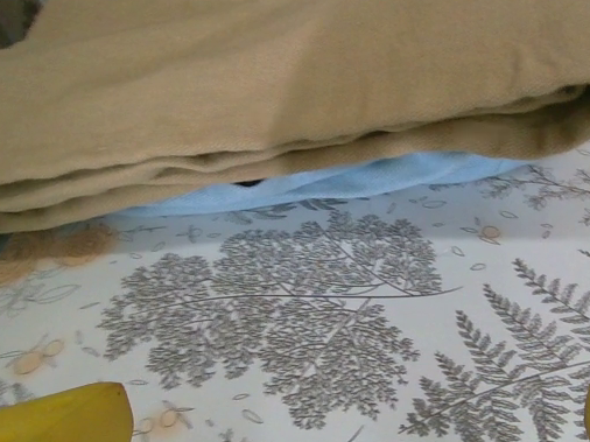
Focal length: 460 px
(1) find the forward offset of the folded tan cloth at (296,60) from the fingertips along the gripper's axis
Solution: approx. 129 mm
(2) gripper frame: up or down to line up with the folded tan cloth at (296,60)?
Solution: up
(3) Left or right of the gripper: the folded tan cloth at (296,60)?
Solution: left
